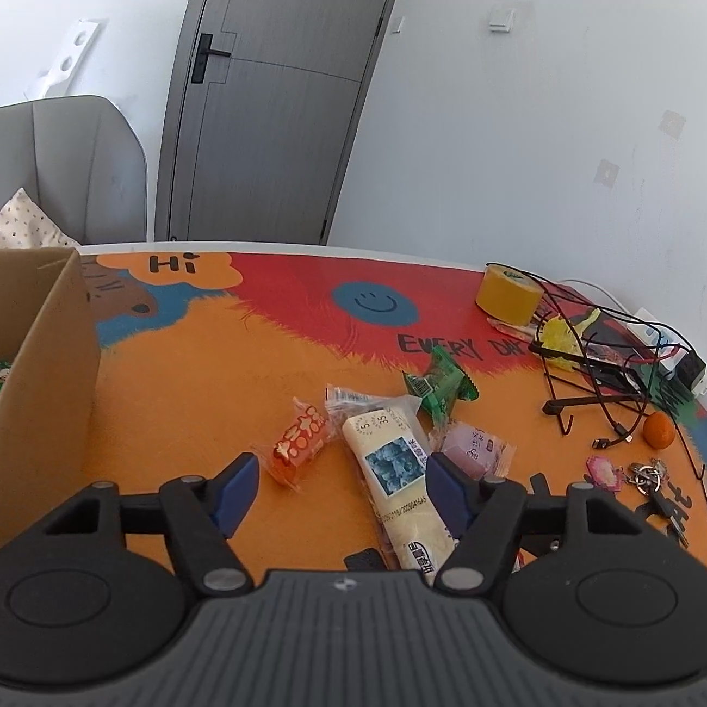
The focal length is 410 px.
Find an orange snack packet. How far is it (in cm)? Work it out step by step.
Location: (301, 443)
Endpoints: (279, 437), (318, 453)
Size in the image = sqrt((318 - 279)**2 + (453 - 437)**2) = 42 px
Real size ~ 2.5 cm
Depth = focal length * real size / size in the image = 410 * 2.5 / 42 = 24.4 cm
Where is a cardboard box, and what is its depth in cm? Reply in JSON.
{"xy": [30, 380], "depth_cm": 12.0}
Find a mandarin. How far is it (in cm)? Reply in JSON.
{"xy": [658, 429], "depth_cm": 33.5}
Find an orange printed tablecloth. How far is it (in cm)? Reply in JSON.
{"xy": [196, 391], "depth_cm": 26.5}
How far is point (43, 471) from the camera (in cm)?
12.1
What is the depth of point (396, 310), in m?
0.424
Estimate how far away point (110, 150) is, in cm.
65.4
